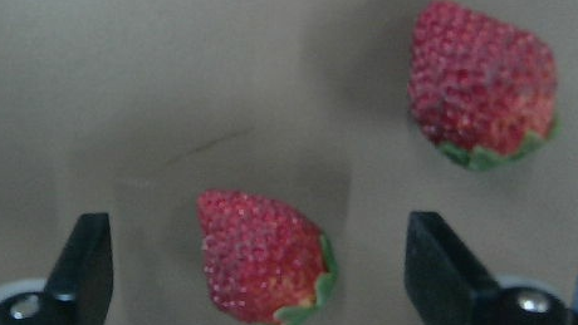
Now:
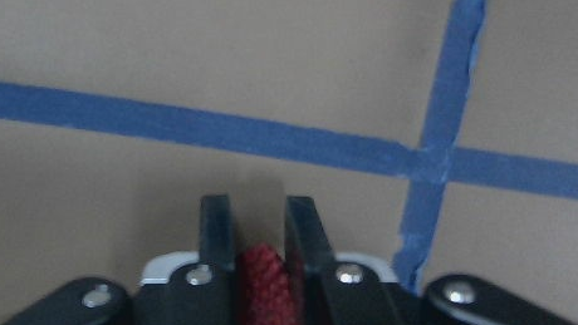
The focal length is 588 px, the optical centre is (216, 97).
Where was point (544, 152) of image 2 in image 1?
out of view
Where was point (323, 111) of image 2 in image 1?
out of view
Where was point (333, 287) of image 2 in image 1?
on the gripper
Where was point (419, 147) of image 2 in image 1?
out of view
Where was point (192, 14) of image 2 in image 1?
out of view
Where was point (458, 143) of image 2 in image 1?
out of view
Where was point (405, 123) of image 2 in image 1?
out of view
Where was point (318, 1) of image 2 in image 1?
out of view
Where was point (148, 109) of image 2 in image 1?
out of view
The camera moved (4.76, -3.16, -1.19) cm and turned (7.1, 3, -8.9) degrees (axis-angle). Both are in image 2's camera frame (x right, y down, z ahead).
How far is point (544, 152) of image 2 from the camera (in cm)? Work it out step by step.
Match in image 1: out of view, so can't triangulate
Depth by eye: about 16.1 cm
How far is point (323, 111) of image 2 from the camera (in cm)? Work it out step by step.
Match in image 1: out of view, so can't triangulate
Depth by eye: about 15.7 cm
